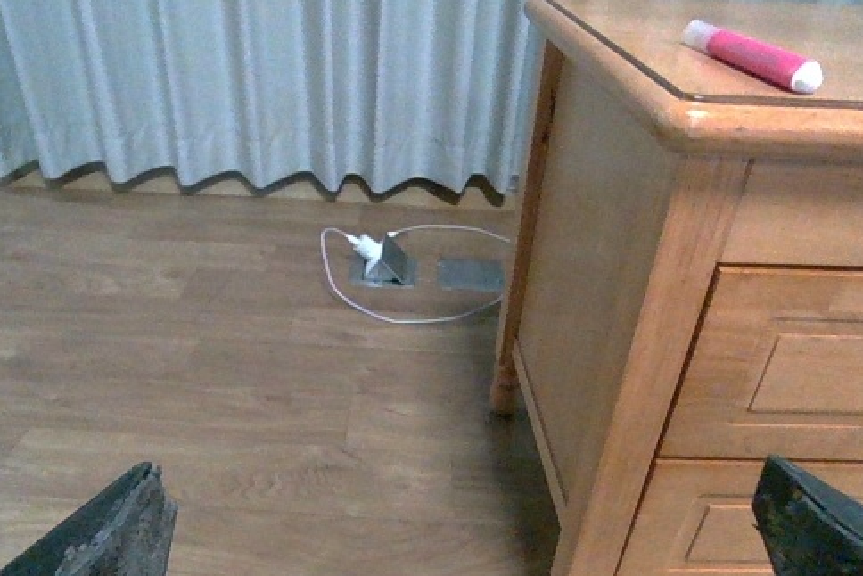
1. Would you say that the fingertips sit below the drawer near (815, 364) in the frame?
Yes.
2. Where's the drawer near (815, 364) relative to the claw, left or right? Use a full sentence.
In the photo, the drawer near (815, 364) is found to the right of the gripper.
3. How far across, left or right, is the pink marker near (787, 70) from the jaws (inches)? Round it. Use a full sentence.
The TCP must translate sideways to align with the pink marker near (787, 70), by 8 inches to the right.
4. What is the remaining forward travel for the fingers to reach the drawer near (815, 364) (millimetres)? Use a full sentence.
Only counting the approach direction, the drawer near (815, 364) is forward of the fingertip plane by 308 millimetres.
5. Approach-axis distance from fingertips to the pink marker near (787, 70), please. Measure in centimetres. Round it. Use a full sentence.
Ignoring sideways offset, the pink marker near (787, 70) is ahead of the fingertips along the gripper's pointing direction by 31 centimetres.
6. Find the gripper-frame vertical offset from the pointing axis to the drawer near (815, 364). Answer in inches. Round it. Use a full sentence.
The TCP, moving up or down in the gripper frame to center on the drawer near (815, 364), needs to go 7 inches down.
